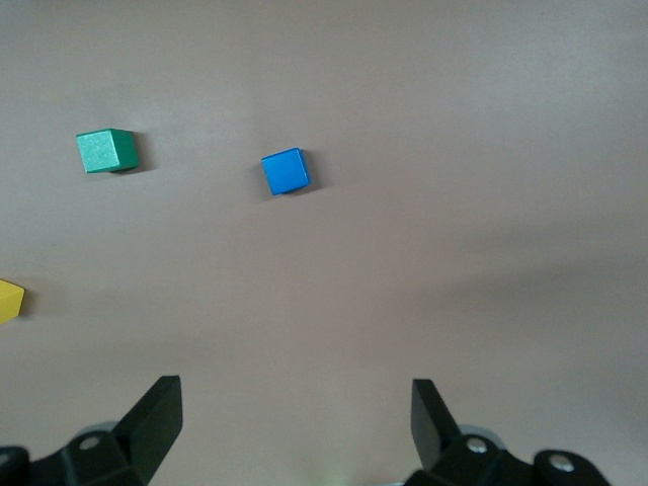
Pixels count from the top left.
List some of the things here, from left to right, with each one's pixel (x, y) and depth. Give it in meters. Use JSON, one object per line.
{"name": "yellow block", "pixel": [11, 297], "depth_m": 0.562}
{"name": "green cube", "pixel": [105, 150], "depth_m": 0.500}
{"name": "blue cube", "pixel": [287, 171], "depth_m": 0.498}

